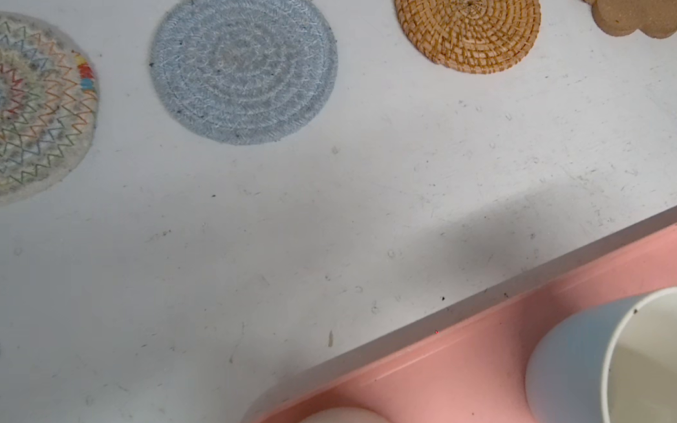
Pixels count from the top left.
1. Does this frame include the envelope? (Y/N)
N.
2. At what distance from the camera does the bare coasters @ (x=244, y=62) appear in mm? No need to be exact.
290
